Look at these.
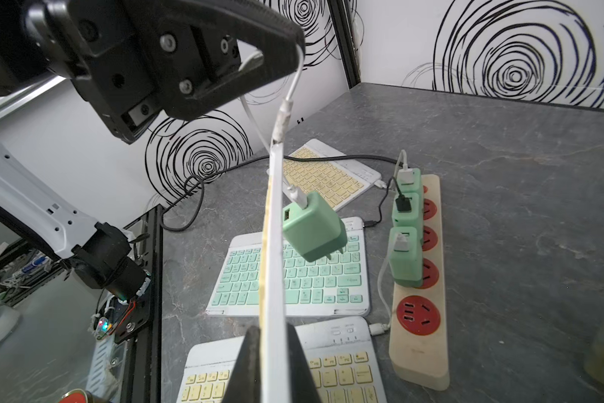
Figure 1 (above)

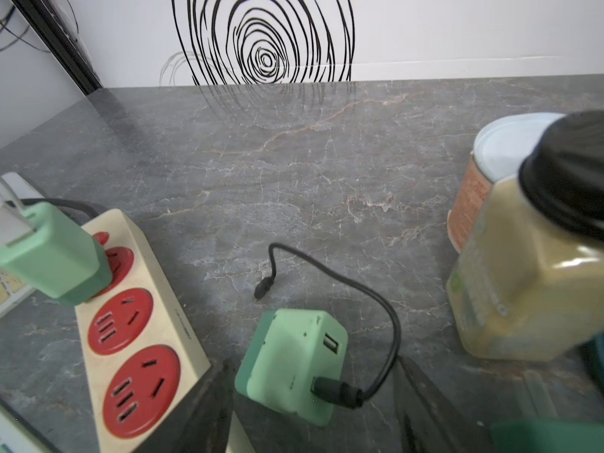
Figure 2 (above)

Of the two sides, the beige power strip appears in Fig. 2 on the left.
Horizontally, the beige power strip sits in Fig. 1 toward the right.
